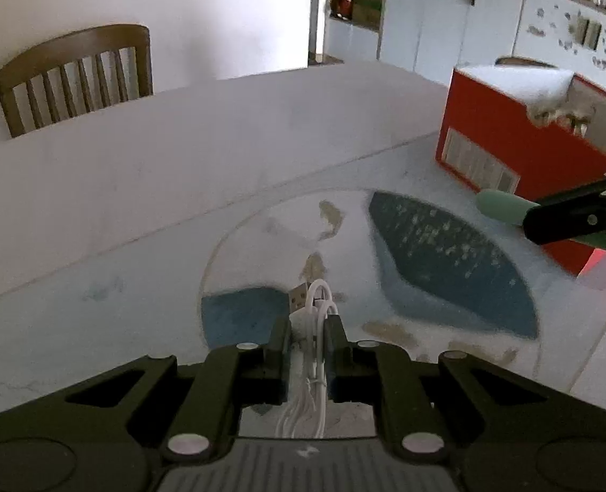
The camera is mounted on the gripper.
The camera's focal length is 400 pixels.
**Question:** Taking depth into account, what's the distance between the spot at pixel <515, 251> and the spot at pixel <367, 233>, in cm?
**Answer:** roughly 13.5 centimeters

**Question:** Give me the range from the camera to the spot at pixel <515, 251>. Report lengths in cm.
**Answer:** roughly 31.5 centimeters

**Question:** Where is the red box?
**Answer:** The red box is on the table, on the right side of the view.

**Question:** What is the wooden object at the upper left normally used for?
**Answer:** It is a chair, normally used for sitting on.

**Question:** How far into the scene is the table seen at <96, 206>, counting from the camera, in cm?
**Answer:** roughly 33.1 centimeters

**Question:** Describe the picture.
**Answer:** A black gripper holds a bundled white cable over a table with a rounded blue and white pattern, with a red open box on the right and a wooden chair in the background.

